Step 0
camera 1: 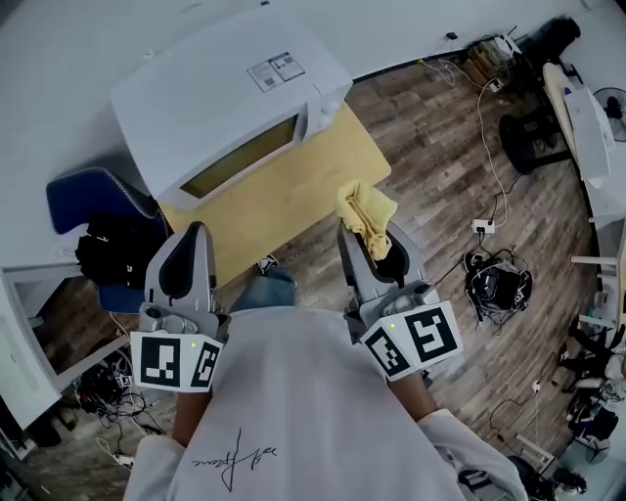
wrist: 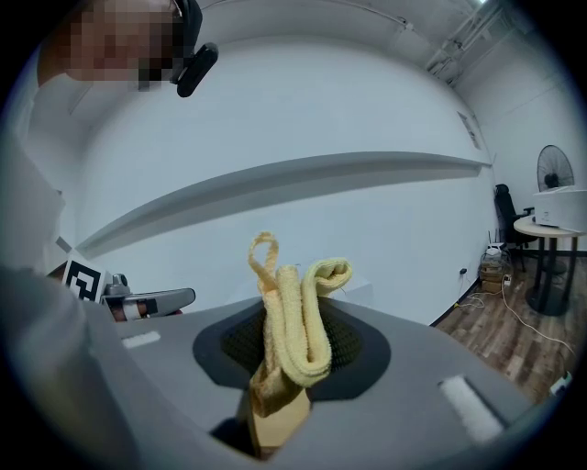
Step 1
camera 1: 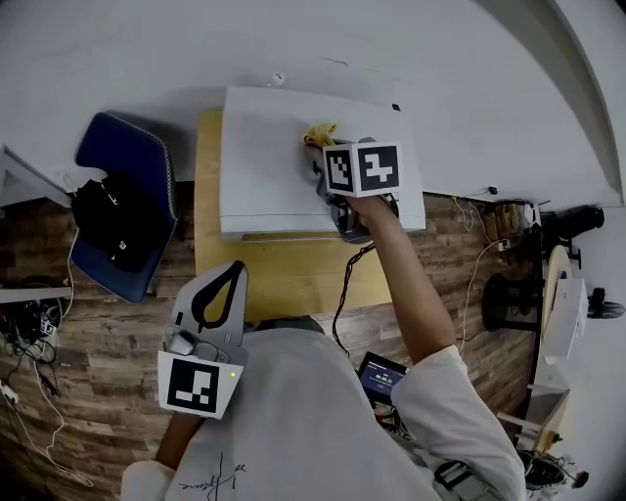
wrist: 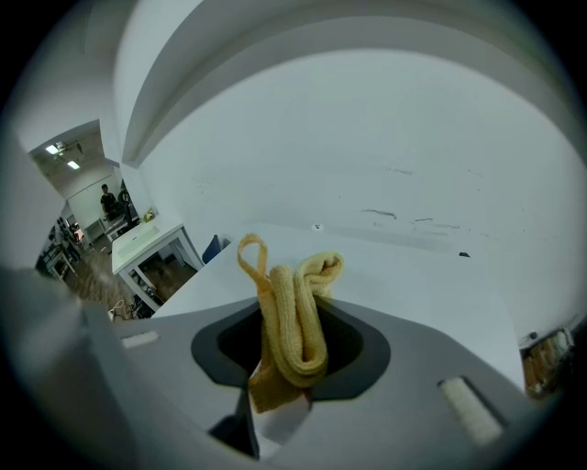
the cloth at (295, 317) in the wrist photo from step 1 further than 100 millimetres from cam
No
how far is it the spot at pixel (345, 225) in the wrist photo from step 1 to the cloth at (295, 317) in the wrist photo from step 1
Approx. 303 millimetres
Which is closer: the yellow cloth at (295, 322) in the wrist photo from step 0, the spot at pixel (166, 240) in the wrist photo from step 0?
The yellow cloth at (295, 322) in the wrist photo from step 0
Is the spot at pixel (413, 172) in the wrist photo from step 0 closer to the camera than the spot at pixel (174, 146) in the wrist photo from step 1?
No
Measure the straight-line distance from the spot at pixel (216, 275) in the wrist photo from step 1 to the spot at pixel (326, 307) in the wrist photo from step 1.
Approx. 159 millimetres
